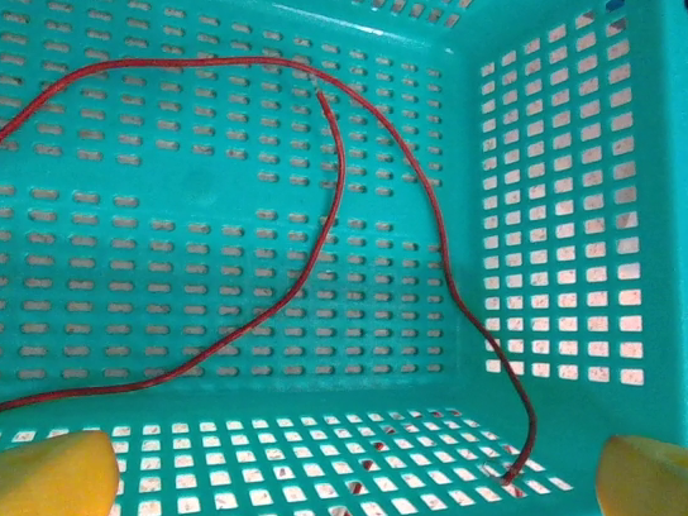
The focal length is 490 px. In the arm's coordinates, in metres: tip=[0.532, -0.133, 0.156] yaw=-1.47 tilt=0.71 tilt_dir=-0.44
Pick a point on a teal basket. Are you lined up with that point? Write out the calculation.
Teal basket: pixel (576, 230)
Going straight down, the gripper lands at: (232, 393)
Offset right in the picture ≈ 0.137 m
Offset up in the picture ≈ 0.072 m
Picture right, in the arm's axes = (cos(yaw), sin(yaw)) = (cos(-1.47), sin(-1.47)) = (0.101, -0.995)
Picture up, in the arm's axes = (-sin(yaw), cos(yaw)) = (0.995, 0.101)
Move = offset right × picture right + offset up × picture up = 0.137 × (0.101, -0.995) + 0.072 × (0.995, 0.101) = (0.085, -0.129) m
Goal = tip + move = (0.532, -0.133) + (0.085, -0.129) = (0.617, -0.262) m
Length of the move = √(0.085² + (-0.129)²) = 0.154 m
Lined up (within 0.02 m)? 0.154 ≥ 0.02, so no
